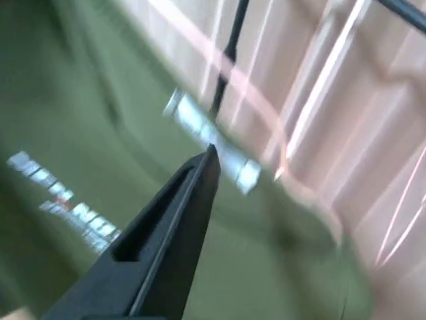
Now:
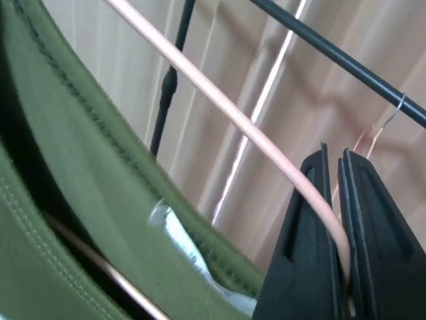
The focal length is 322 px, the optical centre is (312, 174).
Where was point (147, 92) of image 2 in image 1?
[202, 68]
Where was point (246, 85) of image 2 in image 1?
[306, 58]
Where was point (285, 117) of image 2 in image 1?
[349, 95]
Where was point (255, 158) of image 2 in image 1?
[313, 139]
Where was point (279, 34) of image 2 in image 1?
[347, 1]
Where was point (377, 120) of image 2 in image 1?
out of view
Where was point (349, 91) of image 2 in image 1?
out of view
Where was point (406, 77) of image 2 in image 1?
out of view
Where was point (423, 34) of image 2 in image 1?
out of view
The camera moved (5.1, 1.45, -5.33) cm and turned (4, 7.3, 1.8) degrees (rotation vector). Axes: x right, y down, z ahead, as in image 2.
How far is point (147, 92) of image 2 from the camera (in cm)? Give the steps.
Same point in image 1: (202, 68)
Lens distortion: small
Without the rotation = (202, 68) rotated by (-4, -7.3, -1.8) degrees = (154, 92)
Parallax in x = 154 - 147 = 7 px, too small to triangulate
Estimated depth ≈ 102.0 cm
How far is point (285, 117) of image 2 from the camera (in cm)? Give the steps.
Same point in image 1: (349, 95)
Lens distortion: small
Without the rotation = (349, 95) rotated by (-4, -7.3, -1.8) degrees = (305, 118)
Parallax in x = 305 - 285 = 20 px
Pixels from centre = 305 - 312 = -7 px
Depth = (focal length · move right - pixels from centre · move ahead) / parallax = (322 · 5.1 - (-7) · (-5.33)) / 20 = (1642.2 - 37.31) / 20 = 1604.89 / 20 = 80.2 cm
